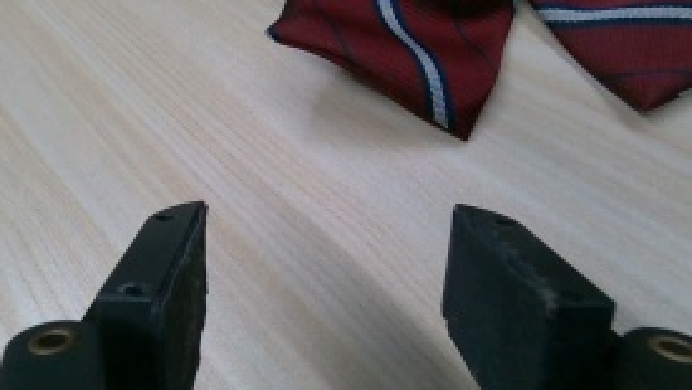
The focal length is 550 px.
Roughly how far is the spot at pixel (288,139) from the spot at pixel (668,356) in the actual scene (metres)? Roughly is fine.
0.11 metres
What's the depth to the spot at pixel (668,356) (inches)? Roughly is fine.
3 inches
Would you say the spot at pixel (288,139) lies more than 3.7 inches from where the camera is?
yes
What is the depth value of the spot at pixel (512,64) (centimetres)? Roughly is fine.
16 centimetres
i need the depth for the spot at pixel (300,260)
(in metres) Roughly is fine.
0.15 metres
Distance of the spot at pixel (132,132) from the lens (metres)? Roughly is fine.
0.17 metres
